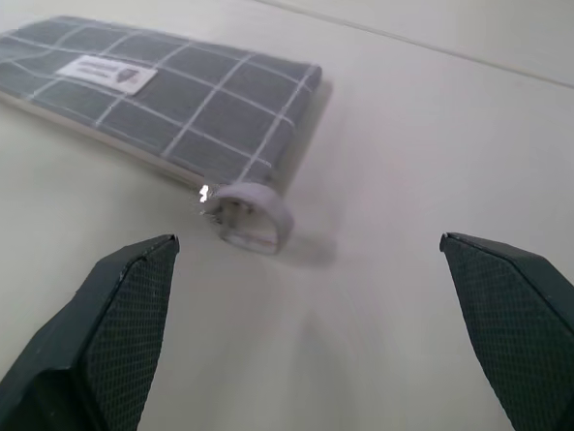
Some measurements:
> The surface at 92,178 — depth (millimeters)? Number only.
182
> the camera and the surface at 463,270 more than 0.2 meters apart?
Nope
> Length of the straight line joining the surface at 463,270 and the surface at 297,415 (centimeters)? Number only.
7.4
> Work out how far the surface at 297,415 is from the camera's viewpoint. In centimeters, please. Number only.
12.7
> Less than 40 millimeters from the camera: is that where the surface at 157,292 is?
Nope
